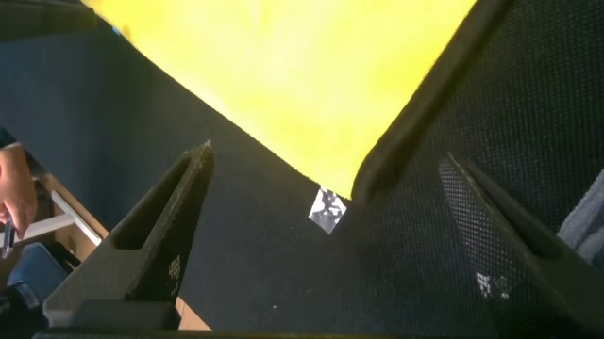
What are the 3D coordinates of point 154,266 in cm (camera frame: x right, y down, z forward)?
(-3.6, 2.4, 7.6)

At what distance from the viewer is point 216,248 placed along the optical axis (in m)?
0.248

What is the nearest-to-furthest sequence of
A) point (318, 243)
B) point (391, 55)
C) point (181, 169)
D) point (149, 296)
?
point (149, 296), point (181, 169), point (391, 55), point (318, 243)

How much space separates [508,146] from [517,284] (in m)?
0.074

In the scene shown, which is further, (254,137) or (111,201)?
(111,201)

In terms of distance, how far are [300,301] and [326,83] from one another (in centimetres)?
14.9

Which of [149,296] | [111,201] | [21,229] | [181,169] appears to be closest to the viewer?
[149,296]

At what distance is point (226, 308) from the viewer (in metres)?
0.260

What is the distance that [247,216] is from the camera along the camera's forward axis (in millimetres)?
222

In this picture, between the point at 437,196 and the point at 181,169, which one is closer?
the point at 181,169

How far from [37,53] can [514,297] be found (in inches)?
17.69

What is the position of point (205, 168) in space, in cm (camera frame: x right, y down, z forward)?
(-3.5, -0.2, 11.3)

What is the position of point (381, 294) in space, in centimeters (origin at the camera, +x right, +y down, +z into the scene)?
(4.8, 7.2, 18.1)

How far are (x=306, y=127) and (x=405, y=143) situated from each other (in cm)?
5.2

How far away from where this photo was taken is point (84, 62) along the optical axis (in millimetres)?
285

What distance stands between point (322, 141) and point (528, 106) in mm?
91

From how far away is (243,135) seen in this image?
20.6 centimetres

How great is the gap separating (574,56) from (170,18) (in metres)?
0.212

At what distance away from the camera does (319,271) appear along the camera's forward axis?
20.1cm

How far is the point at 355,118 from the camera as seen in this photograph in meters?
0.153

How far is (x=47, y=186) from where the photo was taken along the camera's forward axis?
207.9cm

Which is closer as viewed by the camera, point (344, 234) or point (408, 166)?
point (408, 166)

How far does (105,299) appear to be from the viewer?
6.5 centimetres
